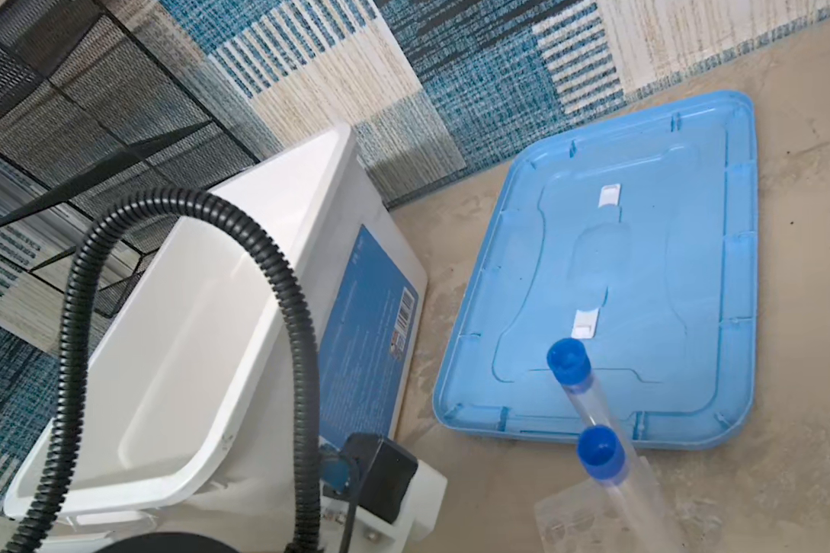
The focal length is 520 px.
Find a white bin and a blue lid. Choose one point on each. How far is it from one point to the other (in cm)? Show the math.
White bin: at (187, 422), depth ≈ 48.7 cm
Blue lid: at (619, 250), depth ≈ 44.4 cm
Gap in the image plane ≈ 42.1 cm
Depth gap = 48.7 - 44.4 = 4.3 cm
Distance = sqrt(gap in the image plane^2 + depth gap^2) = sqrt(42.1^2 + 4.3^2) = 42.3 cm
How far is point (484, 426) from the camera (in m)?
0.408
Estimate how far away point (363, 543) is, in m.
0.220
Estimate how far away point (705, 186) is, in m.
0.437
